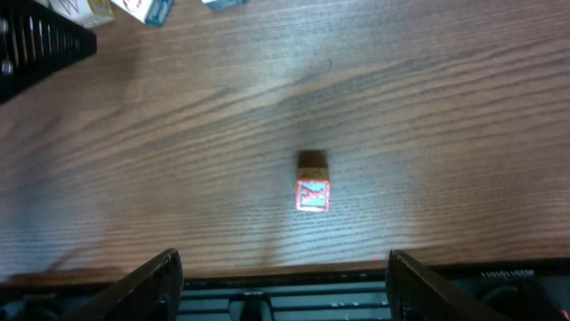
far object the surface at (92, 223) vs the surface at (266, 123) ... The surface at (92, 223).
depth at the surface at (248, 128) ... 10.7 inches.
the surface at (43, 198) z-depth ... 12.7 inches.
